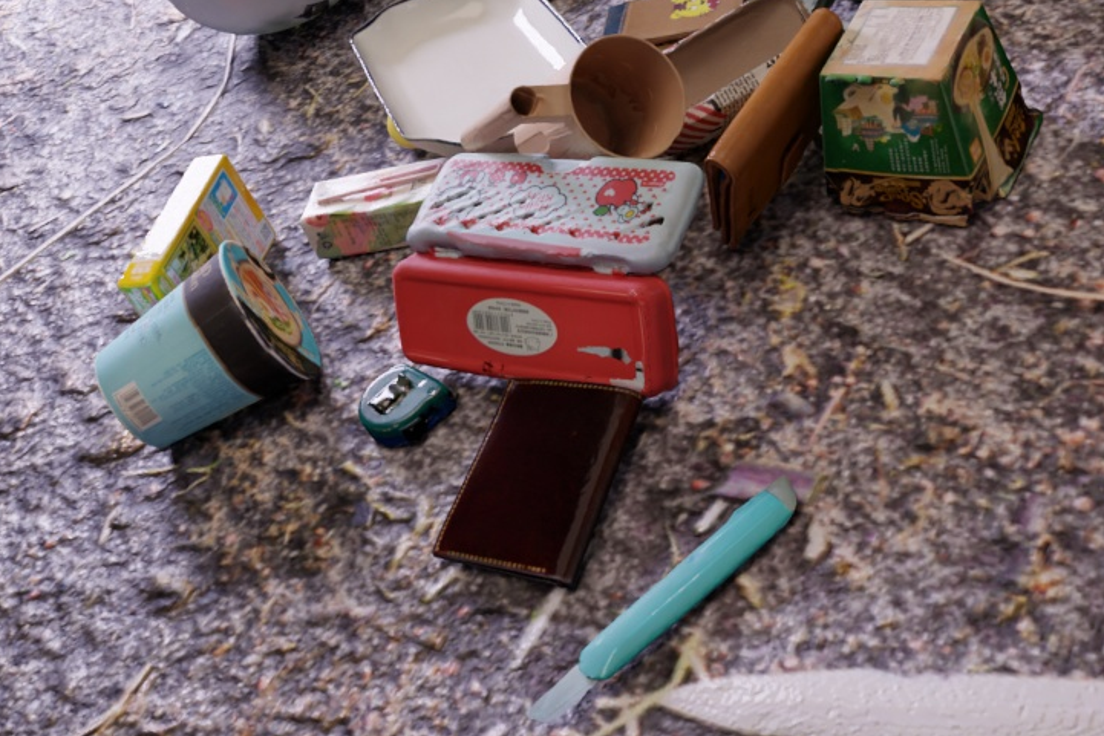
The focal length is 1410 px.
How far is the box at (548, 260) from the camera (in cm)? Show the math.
Opposite edges: (391, 286), (668, 286)
Actual span ≈ 17.2 cm
Apparent span = 668 - 391 = 277 px
Distance from the camera = focal length × actual span / apparent span = 1410 × 17.2 / 277 = 87.6 cm
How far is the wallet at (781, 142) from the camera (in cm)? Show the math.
Opposite edges: (842, 25), (708, 208)
Actual span ≈ 14.4 cm
Apparent span = √((842 - 708)² + (208 - 25)²) = 227 px
Distance from the camera = focal length × actual span / apparent span = 1410 × 14.4 / 227 = 89.4 cm
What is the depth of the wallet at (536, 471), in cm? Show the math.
Opposite edges: (570, 385), (502, 572)
Actual span ≈ 11.4 cm
Apparent span = √((570 - 502)² + (572 - 385)²) = 199 px
Distance from the camera = focal length × actual span / apparent span = 1410 × 11.4 / 199 = 80.8 cm
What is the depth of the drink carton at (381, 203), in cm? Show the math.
Opposite edges: (313, 250), (443, 160)
Actual span ≈ 11.8 cm
Apparent span = √((443 - 313)² + (250 - 160)²) = 158 px
Distance from the camera = focal length × actual span / apparent span = 1410 × 11.8 / 158 = 105.3 cm
